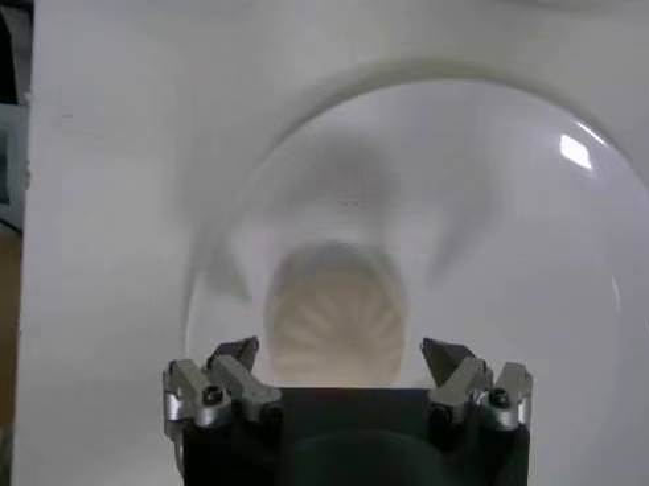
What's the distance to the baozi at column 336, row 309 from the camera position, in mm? 267 mm
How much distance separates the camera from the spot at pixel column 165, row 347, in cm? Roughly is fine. 26 cm
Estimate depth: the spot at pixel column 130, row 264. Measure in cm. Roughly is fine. 26 cm
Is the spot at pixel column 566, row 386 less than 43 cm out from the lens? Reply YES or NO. YES
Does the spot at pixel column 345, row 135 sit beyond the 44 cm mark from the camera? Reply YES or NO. NO
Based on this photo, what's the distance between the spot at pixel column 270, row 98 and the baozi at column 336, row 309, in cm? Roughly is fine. 14 cm
